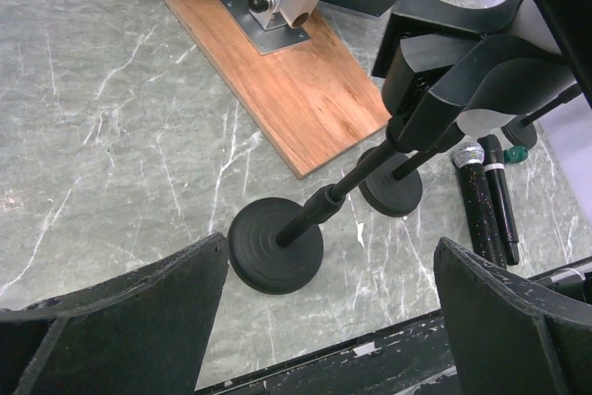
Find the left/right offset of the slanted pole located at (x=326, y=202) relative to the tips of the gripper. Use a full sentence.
The horizontal offset in the image from the tool tip to the slanted pole located at (x=326, y=202) is 0.9 cm left.

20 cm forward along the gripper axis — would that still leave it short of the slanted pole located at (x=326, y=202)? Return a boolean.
False

